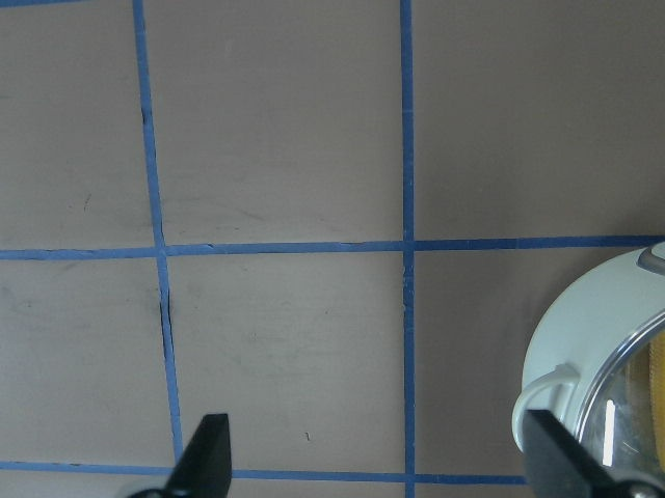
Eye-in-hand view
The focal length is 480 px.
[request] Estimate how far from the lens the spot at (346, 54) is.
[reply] 42.3 cm
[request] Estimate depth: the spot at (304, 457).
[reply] 48.9 cm
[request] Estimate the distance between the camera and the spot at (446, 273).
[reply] 44.5 cm
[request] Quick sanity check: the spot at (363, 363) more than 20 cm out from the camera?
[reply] Yes
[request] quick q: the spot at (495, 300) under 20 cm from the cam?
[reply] No
